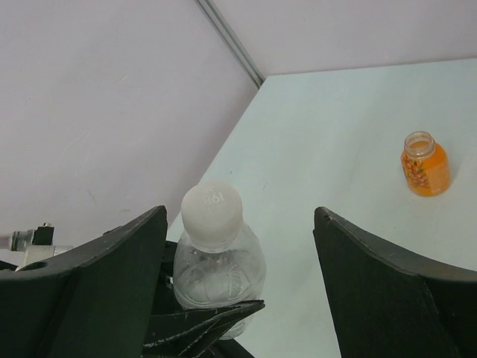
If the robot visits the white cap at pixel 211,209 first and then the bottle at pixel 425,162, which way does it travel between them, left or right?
right
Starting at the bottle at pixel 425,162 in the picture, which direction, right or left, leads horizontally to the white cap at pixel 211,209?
left
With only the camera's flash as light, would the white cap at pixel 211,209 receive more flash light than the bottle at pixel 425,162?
yes
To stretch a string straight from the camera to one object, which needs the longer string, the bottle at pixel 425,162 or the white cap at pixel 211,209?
the bottle
